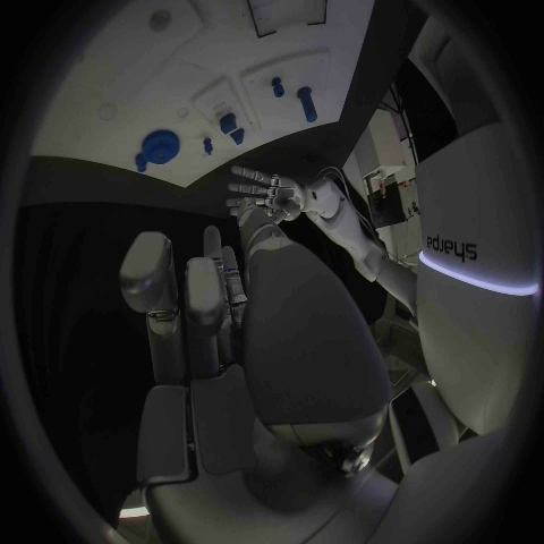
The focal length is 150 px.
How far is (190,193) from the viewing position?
375mm

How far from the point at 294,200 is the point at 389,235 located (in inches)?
142.69

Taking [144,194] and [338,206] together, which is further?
[338,206]

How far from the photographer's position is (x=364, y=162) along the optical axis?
3.799 feet

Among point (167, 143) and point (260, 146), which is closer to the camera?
point (167, 143)

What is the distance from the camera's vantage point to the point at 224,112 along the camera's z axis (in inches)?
6.59

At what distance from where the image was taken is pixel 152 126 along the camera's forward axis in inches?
5.33

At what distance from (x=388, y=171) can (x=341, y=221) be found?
4.746ft

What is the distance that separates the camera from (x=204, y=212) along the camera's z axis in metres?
0.562

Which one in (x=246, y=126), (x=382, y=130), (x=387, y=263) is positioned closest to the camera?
(x=246, y=126)

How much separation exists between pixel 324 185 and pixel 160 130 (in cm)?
36.9

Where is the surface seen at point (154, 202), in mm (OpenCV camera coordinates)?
(-305, -149, 328)

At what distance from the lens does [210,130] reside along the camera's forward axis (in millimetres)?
197

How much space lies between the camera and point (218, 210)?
596 millimetres

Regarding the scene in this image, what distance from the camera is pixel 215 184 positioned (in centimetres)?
38.7

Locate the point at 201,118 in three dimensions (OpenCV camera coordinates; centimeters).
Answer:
(-9.7, -17.7, 16.6)

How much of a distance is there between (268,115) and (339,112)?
143 mm

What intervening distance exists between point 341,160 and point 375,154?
107.4 cm

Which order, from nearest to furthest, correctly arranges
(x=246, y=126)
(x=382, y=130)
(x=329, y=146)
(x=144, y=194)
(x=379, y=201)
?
(x=246, y=126)
(x=144, y=194)
(x=329, y=146)
(x=382, y=130)
(x=379, y=201)

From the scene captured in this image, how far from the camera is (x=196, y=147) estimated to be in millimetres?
222

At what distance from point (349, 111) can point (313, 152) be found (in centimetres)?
15.4

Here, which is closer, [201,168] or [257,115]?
[257,115]

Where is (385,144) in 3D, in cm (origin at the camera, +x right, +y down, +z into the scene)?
(109.4, -94.7, 98.1)
